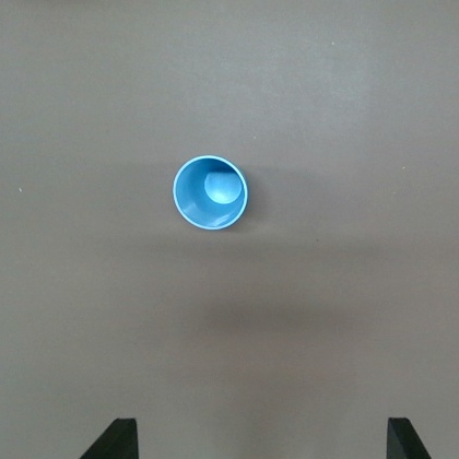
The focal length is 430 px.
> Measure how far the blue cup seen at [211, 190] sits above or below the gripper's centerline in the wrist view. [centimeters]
13 centimetres up
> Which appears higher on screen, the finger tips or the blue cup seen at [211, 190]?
the blue cup seen at [211, 190]
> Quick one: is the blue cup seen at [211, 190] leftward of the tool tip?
yes
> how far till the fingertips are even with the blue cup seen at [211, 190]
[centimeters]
40 centimetres
